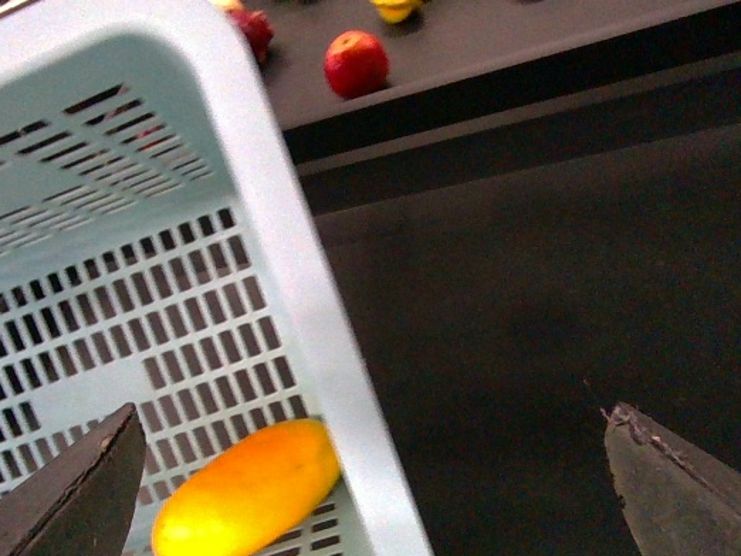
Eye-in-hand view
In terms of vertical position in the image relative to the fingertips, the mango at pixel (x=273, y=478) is further down.
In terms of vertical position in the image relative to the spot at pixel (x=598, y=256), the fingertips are further down.
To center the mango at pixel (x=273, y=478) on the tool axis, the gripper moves 3.1 centimeters to the left and 17.6 centimeters down.
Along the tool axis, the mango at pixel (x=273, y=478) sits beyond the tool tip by 14.2 centimeters.
